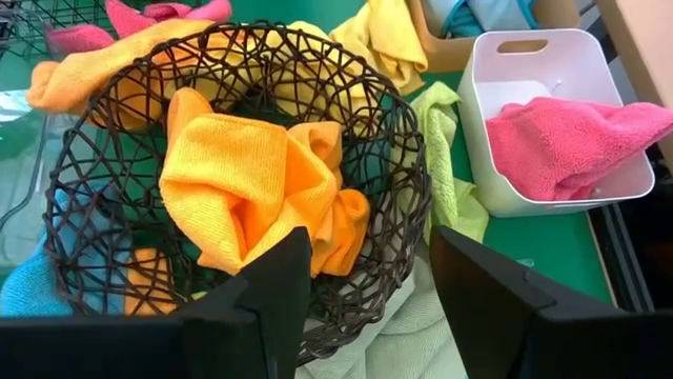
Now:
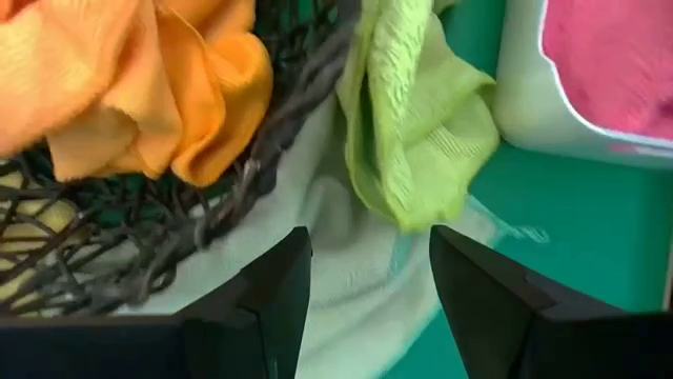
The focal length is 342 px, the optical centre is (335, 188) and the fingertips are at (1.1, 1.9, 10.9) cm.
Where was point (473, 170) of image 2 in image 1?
[482, 233]
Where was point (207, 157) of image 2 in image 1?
[345, 258]
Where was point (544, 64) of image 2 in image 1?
[498, 175]
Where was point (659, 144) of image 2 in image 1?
[563, 202]
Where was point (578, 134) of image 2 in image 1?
[525, 205]
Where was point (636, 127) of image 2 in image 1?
[550, 197]
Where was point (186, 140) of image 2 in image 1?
[333, 250]
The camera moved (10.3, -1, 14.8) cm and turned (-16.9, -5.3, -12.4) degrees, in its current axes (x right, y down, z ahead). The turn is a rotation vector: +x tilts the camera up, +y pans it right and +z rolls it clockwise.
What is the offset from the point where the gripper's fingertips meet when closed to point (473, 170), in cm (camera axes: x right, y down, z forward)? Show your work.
In image 1: (482, 233)
Lens distortion: small
Without the rotation = (482, 233) rotated by (16.9, 5.3, 12.4) degrees = (517, 167)
Shift in x = 517 - 473 = 44 px
Pixels from centre = 517 - 335 = 182 px
Depth = (focal length * move right - pixels from centre * move ahead) / shift = (342 * 10.3 - 182 * 14.8) / 44 = (3522.6 - 2693.6) / 44 = 829 / 44 = 18.8 cm
Right of the camera = (x - centre x) * depth / focal length = (473 - 335) * 18.8 / 342 = 7.6 cm
Down from the camera = (y - centre y) * depth / focal length = (170 - 188) * 18.8 / 342 = -1.0 cm
Offset = (right, down, depth) - fingertips = (7.6, -1.0, 18.8) - (1.1, 1.9, 10.9) = (6.5, -2.9, 7.9) cm
Between the fingers? no
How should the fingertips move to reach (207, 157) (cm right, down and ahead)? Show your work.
In image 1: (345, 258)
Lens distortion: small
Without the rotation = (345, 258) rotated by (16.9, 5.3, 12.4) degrees = (372, 161)
Shift in x = 372 - 207 = 165 px
Pixels from centre = 372 - 335 = 37 px
Depth = (focal length * move right - pixels from centre * move ahead) / shift = (342 * 10.3 - 37 * 14.8) / 165 = (3522.6 - 547.6) / 165 = 2975 / 165 = 18.0 cm
Right of the camera = (x - centre x) * depth / focal length = (207 - 335) * 18.0 / 342 = -6.7 cm
Down from the camera = (y - centre y) * depth / focal length = (157 - 188) * 18.0 / 342 = -1.6 cm
Offset = (right, down, depth) - fingertips = (-6.7, -1.6, 18.0) - (1.1, 1.9, 10.9) = (-7.8, -3.5, 7.1) cm
Between the fingers? no
